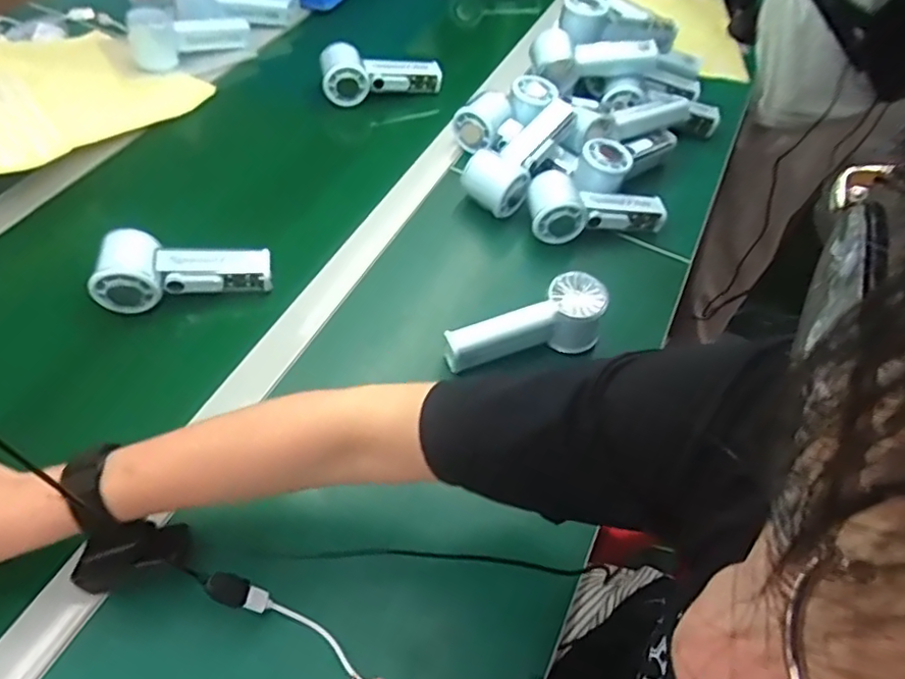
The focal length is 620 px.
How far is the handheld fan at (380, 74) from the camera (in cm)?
79.8
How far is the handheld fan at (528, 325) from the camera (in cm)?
56.3
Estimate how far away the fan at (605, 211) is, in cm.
67.7
